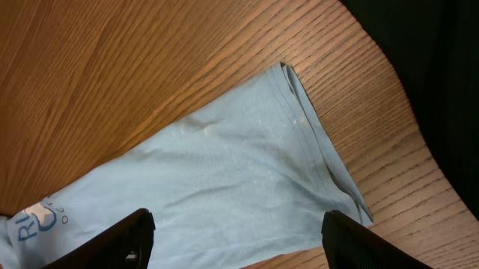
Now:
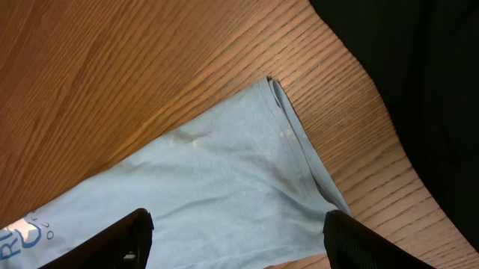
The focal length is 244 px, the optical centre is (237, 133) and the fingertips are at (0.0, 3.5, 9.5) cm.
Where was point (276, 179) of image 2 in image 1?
[288, 168]
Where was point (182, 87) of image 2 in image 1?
[193, 74]
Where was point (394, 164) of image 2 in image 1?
[412, 154]
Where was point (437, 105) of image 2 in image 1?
[463, 92]
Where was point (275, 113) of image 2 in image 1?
[289, 99]
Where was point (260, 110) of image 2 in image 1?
[272, 97]
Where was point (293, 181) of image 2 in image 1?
[306, 170]
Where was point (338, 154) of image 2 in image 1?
[353, 142]
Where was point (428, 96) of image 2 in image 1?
[453, 81]
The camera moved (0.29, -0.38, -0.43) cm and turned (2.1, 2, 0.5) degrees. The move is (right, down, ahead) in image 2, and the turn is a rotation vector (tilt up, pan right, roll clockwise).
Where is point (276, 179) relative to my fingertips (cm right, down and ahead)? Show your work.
Match in image 1: (288, 168)
Lens distortion: small
With the camera's turn undone = (288, 168) rotated by (-2.1, -2, -0.5) degrees = (280, 177)
Shift in x = 280 - 276 = 4 px, too small to triangulate
Depth ≈ 24.4 cm
Right of the camera = (x - centre x) * depth / focal length = (276 - 237) * 24.4 / 244 = 3.9 cm
Down from the camera = (y - centre y) * depth / focal length = (179 - 133) * 24.4 / 244 = 4.6 cm
Offset = (right, down, depth) - fingertips = (3.9, 4.6, 24.4) - (0.0, 3.5, 9.5) = (3.9, 1.1, 14.9) cm
Is that point where the fingertips would close? no
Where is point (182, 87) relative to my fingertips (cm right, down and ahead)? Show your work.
Match in image 1: (193, 74)
Lens distortion: small
With the camera's turn undone = (193, 74) rotated by (-2.1, -2, -0.5) degrees = (184, 83)
Shift in y = 83 - 87 = -4 px, too small to triangulate
Depth ≈ 26.6 cm
Right of the camera = (x - centre x) * depth / focal length = (182 - 237) * 26.6 / 244 = -6.0 cm
Down from the camera = (y - centre y) * depth / focal length = (87 - 133) * 26.6 / 244 = -5.0 cm
Offset = (right, down, depth) - fingertips = (-6.0, -5.0, 26.6) - (0.0, 3.5, 9.5) = (-6.0, -8.5, 17.1) cm
Is that point where the fingertips would close? no
